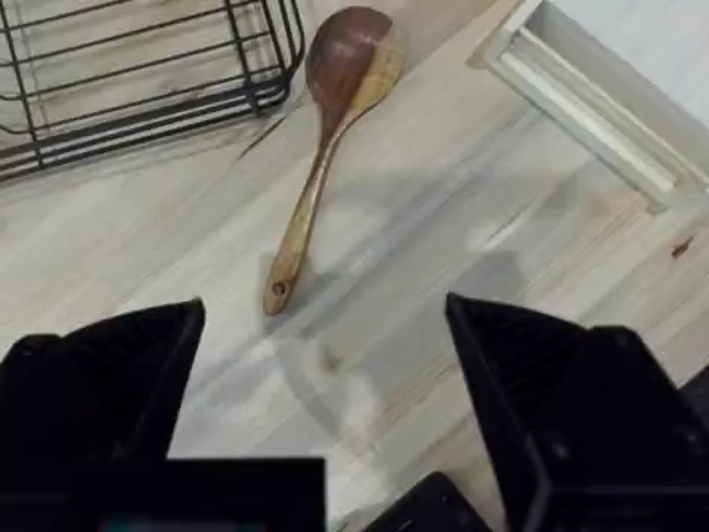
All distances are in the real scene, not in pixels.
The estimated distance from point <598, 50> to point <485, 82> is 80 mm.
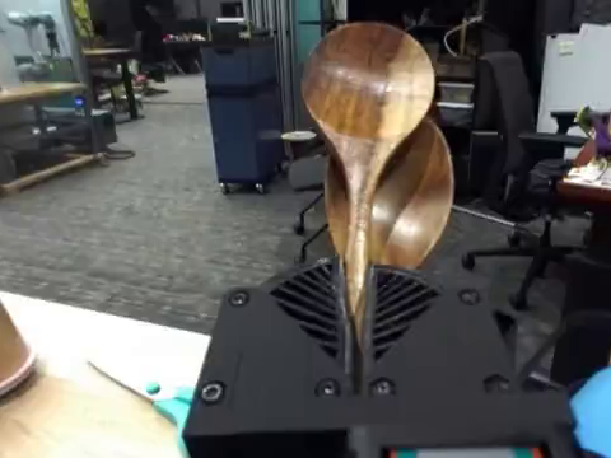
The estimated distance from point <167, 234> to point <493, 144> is 2101 mm.
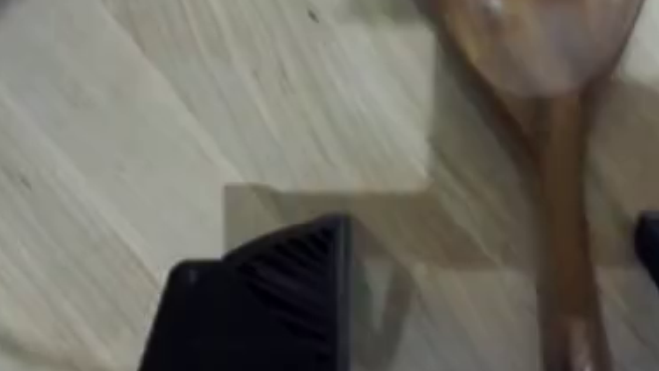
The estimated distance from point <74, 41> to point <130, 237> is 65 mm.
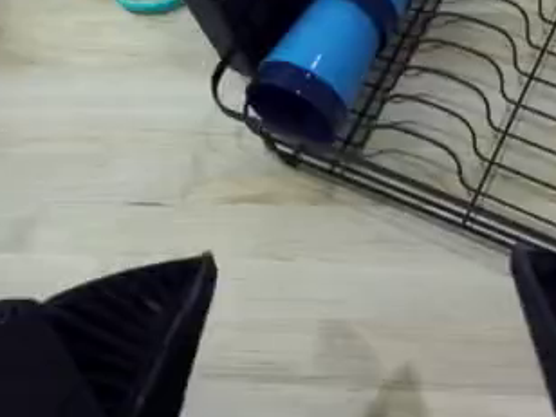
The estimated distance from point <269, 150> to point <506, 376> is 253 mm.
